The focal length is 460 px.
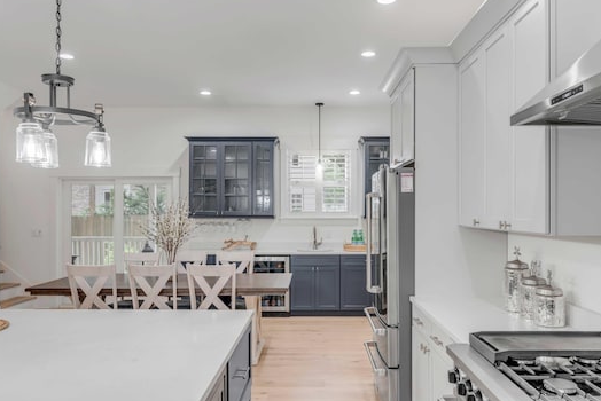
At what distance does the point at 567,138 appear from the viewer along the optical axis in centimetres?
191

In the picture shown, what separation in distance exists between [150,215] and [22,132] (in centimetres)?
456

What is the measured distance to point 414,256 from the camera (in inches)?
118

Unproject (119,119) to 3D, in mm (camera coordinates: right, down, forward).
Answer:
(-2618, -1169, 6689)

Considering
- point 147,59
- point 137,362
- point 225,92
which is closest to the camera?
point 137,362

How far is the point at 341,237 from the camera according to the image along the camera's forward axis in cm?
658

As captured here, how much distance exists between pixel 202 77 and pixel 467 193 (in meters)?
3.41

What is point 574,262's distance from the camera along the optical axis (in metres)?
2.27

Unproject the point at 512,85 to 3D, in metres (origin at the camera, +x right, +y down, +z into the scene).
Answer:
(1.03, -0.56, 2.21)

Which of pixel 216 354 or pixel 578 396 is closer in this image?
pixel 578 396

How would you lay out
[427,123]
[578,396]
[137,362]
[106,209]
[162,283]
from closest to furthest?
[578,396]
[137,362]
[427,123]
[162,283]
[106,209]

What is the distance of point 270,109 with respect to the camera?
6622mm

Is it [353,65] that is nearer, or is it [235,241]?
[353,65]

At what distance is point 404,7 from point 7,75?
4.32m

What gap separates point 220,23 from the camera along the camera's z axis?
12.1ft

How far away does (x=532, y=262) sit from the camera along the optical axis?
8.59 feet

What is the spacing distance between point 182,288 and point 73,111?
196 cm

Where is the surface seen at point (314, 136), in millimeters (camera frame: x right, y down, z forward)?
(208, -918, 6631)

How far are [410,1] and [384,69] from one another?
1524 millimetres

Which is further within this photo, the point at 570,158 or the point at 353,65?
the point at 353,65

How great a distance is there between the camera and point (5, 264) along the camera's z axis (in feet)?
22.0

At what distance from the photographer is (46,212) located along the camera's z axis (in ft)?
22.1

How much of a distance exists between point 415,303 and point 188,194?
4332 mm
